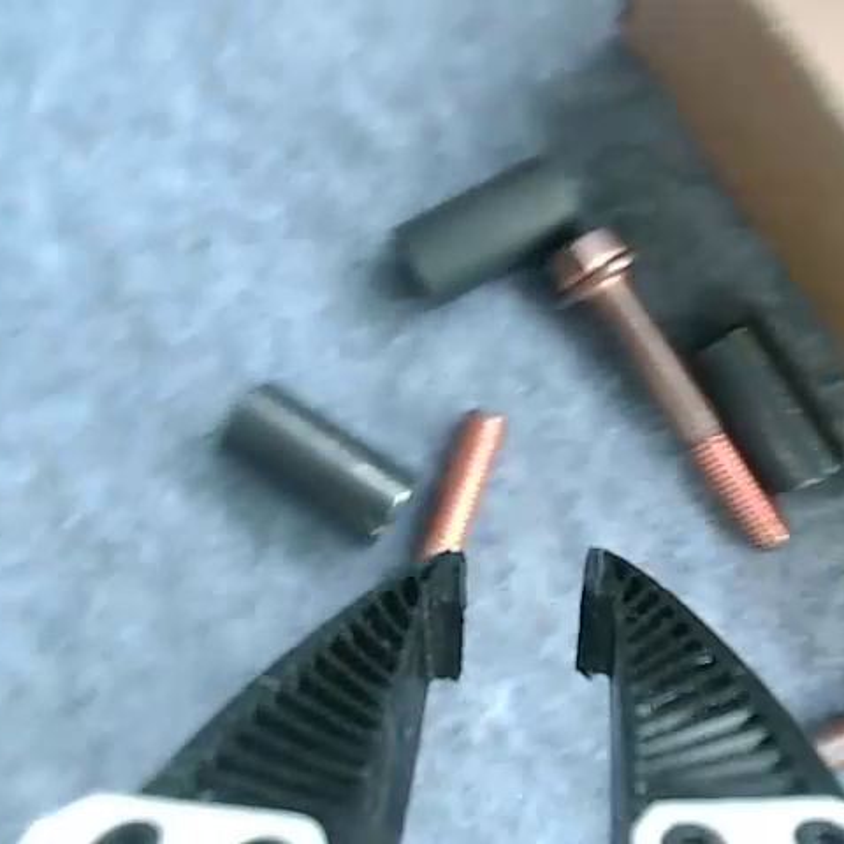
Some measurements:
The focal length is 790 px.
In the real scene, the open brown cardboard box near (825, 231) and the grey carpeted counter near (159, 176) are separated by 13 centimeters, point to point.
The longest visible dimension of the short dark grey metal sleeve near (317, 461) is 4 centimeters.
